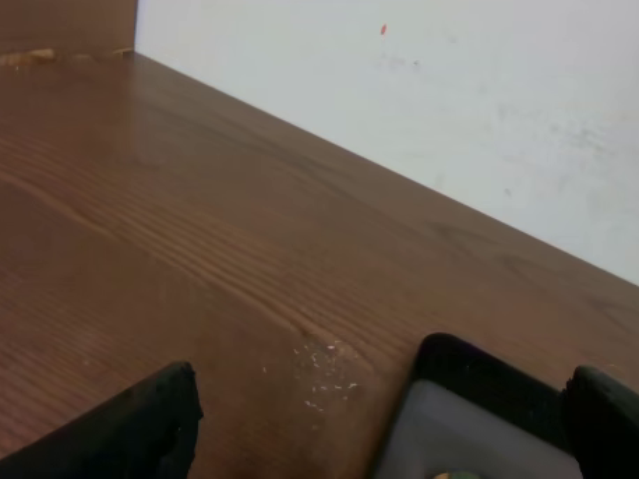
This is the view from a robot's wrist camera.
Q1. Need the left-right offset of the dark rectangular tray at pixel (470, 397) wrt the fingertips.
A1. right: 2.5 inches

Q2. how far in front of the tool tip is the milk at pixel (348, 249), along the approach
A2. can't see any milk

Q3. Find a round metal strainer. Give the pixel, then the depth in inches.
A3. not in the image

